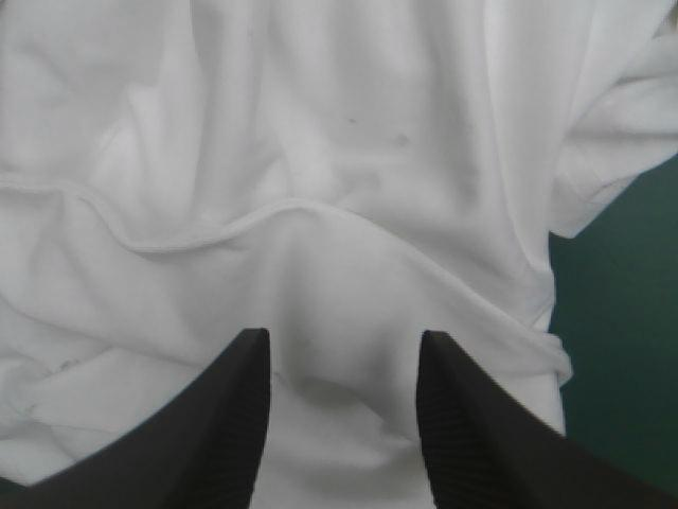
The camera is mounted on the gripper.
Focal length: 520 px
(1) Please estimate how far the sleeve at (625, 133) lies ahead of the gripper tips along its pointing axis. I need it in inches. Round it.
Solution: 2
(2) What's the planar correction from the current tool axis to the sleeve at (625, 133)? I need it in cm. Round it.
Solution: right 8 / up 5
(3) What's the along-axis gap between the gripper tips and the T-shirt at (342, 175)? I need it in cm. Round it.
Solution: 6
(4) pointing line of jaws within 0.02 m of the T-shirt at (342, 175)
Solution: nope
